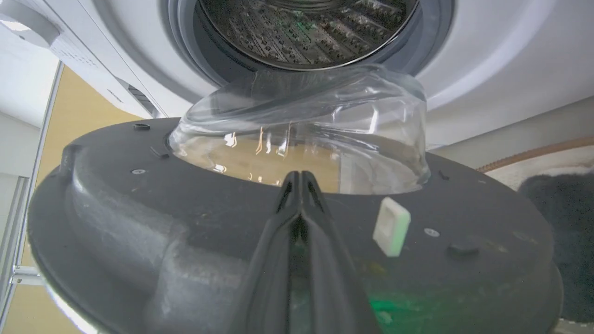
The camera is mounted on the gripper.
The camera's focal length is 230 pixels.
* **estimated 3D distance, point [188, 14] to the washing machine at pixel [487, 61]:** 14.3 in
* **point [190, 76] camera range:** 14.2 in
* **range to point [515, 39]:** 9.3 in
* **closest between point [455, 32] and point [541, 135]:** Point [455, 32]
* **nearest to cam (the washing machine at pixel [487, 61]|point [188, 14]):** Point [188, 14]
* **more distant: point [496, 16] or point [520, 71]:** Point [520, 71]
